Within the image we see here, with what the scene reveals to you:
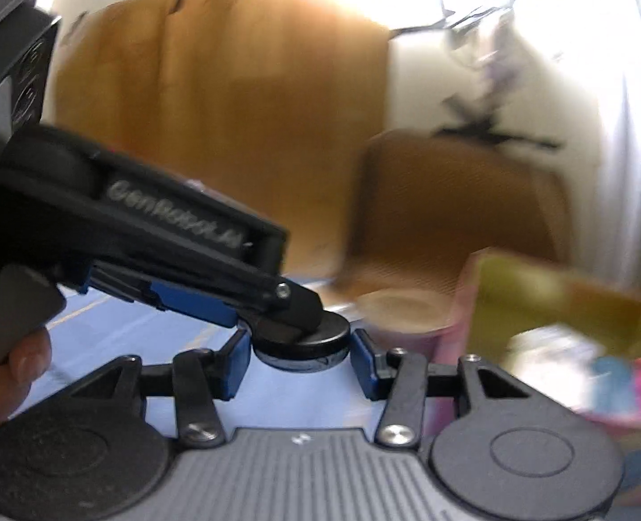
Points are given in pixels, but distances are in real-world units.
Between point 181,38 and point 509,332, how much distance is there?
2.324 feet

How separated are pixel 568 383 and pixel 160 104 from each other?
71.3cm

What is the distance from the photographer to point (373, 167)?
48.4cm

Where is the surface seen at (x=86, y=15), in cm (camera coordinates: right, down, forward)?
(-54.5, -59.1, 47.6)

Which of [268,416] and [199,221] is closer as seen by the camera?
[199,221]

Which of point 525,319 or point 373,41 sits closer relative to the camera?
point 525,319

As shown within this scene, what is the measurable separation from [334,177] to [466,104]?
249mm

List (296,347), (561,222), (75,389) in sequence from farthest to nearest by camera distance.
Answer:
(561,222) > (296,347) > (75,389)

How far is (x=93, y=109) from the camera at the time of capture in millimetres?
541

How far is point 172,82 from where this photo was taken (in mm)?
511

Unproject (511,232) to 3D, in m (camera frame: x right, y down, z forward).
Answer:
(0.283, -0.040, 0.435)

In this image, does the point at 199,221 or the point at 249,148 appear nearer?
the point at 199,221

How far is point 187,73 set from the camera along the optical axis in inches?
19.77

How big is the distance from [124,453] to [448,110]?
0.549m

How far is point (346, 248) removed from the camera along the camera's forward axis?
0.523m

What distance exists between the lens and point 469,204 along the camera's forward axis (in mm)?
449

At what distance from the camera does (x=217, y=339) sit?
300mm

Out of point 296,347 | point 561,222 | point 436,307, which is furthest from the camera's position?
point 561,222

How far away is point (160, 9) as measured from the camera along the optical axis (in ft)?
1.519

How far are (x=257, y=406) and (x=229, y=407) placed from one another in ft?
0.066

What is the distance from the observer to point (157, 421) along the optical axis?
178 millimetres

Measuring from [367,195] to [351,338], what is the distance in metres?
0.393

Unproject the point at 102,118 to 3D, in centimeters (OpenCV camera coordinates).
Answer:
(-45.7, -30.3, 54.6)
